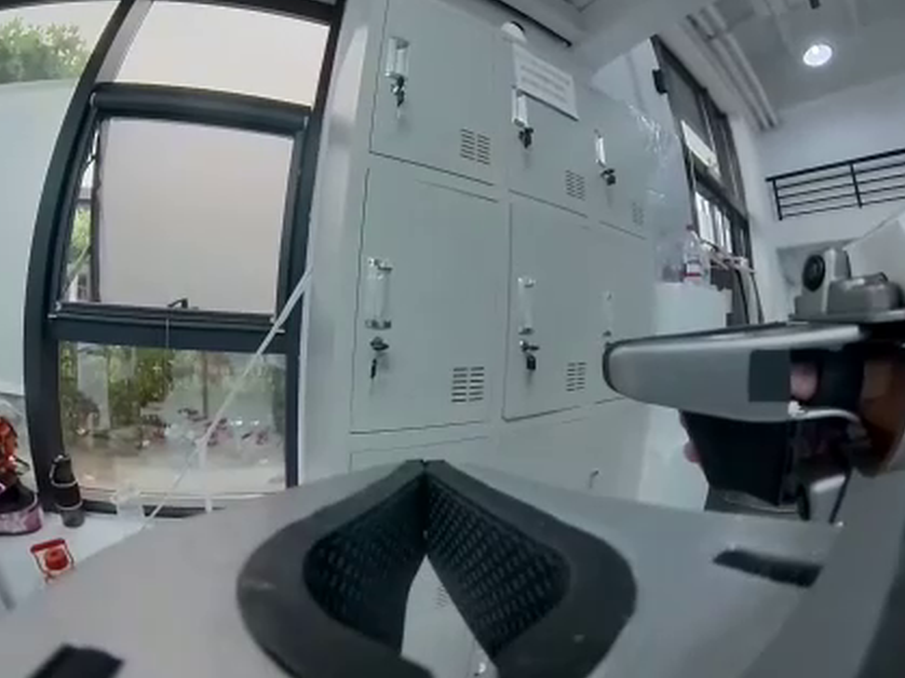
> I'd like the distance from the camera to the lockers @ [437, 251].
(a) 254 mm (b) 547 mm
b
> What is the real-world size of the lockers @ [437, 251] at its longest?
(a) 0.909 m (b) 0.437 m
b
